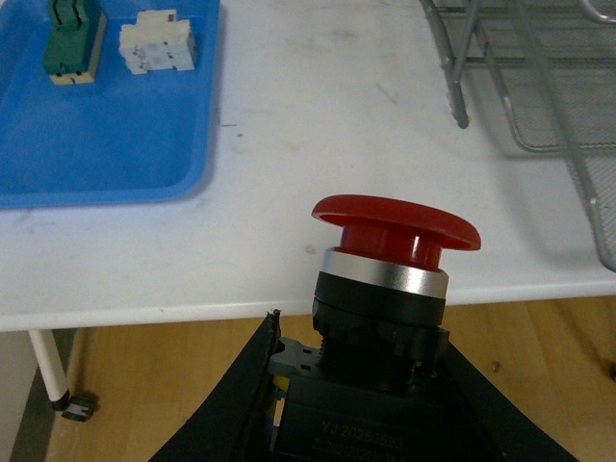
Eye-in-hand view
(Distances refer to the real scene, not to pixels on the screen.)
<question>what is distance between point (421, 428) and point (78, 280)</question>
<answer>I get 35.2 cm.</answer>
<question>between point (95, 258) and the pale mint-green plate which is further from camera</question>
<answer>I don't see the pale mint-green plate anywhere in the frame.</answer>
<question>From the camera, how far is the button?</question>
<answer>The button sits about 7.9 cm away.</answer>
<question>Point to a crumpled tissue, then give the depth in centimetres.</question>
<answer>I can't answer that: there isn't a crumpled tissue in the photo.</answer>
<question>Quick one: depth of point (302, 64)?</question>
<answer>About 47.9 cm.</answer>
